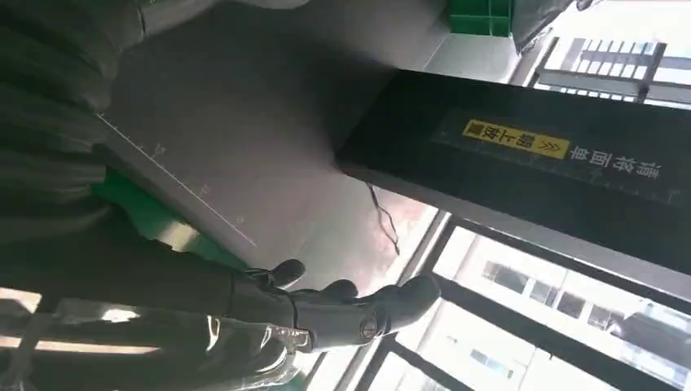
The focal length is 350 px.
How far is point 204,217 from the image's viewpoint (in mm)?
276

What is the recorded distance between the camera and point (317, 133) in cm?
36.5

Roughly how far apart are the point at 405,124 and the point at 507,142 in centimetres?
10.8

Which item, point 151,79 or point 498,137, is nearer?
point 151,79

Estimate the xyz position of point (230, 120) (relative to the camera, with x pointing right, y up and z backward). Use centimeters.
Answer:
(-8.9, 5.9, -27.0)

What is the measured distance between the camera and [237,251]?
31.5cm

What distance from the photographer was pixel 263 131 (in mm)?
303

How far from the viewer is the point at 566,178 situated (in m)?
0.29

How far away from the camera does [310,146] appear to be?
0.36 meters

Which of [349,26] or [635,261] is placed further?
[349,26]

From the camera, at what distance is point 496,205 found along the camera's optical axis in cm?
30.2

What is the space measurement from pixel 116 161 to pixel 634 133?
38.6cm

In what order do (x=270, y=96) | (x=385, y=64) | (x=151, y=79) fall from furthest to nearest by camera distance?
(x=385, y=64) > (x=270, y=96) > (x=151, y=79)

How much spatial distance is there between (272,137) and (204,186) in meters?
0.08

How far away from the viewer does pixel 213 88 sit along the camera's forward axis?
251mm

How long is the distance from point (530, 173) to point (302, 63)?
0.22 m

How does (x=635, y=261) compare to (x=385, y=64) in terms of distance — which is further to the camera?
(x=385, y=64)

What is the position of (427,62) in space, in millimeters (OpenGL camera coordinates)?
(117, 195, -505)

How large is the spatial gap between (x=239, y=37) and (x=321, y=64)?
0.333 ft

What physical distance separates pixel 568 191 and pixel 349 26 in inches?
10.11

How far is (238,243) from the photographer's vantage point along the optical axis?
314mm

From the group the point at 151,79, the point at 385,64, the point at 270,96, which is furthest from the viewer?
the point at 385,64

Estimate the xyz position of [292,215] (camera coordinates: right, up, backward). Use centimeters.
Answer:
(-5.6, -1.8, -37.1)
